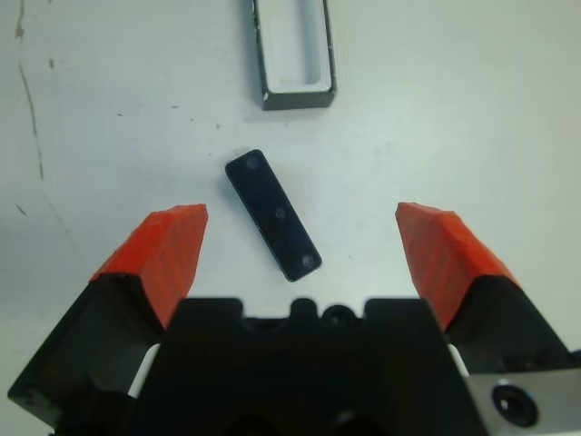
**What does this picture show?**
A gripper with orange-red finger pads is held over a pale surface with a narrow dark rectangular piece and an open rectangular holder on it.

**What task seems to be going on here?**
The gripper seems to be getting ready to pick up the dark bar.

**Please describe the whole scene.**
A black gripper with two orange-red finger pads is open at the bottom of the view, over a pale, slightly marked surface. A dark rectangular bar lies at an angle between and just beyond the fingers. Above it, at the top edge, is part of a rectangular dark-rimmed item with a pale recess.

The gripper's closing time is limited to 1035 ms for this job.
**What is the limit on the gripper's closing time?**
1035 ms

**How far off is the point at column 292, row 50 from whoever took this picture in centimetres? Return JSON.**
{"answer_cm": 18.8}

